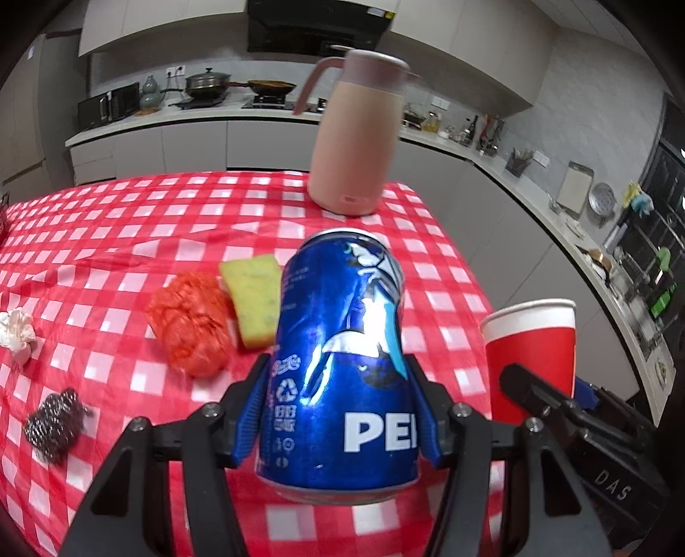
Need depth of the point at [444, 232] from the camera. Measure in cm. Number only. 44.5
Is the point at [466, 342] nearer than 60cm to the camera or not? yes
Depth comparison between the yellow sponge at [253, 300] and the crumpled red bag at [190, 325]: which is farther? yellow sponge
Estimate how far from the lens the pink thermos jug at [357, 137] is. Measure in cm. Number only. 31.3
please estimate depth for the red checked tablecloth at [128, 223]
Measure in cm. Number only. 30.9
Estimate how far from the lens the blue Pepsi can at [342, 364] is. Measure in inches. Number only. 3.1
